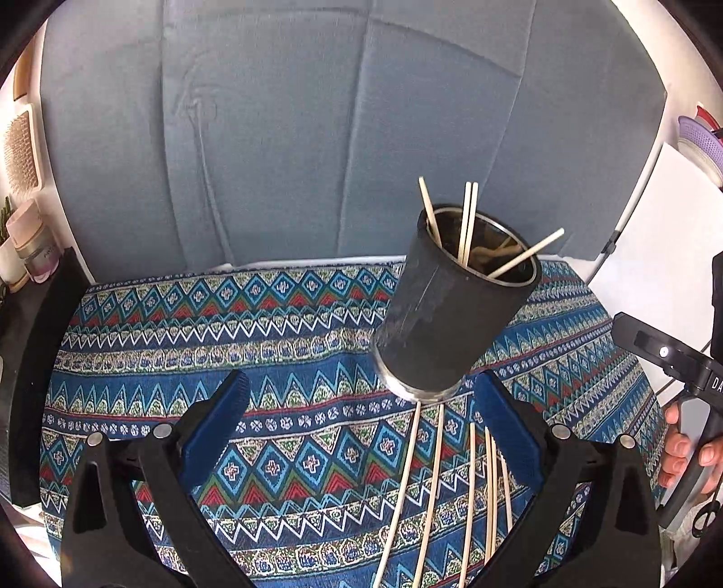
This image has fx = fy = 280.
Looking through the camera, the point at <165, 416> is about 0.202 m away.
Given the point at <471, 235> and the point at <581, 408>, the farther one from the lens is the point at <581, 408>.
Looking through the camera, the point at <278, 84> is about 0.204 m away.
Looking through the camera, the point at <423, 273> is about 0.207 m away.
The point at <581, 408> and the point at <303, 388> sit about 0.386 m from each other.
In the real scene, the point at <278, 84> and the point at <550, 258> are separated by 0.639 m, point to point.
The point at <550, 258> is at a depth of 0.543 m.
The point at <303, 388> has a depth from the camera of 0.260 m.
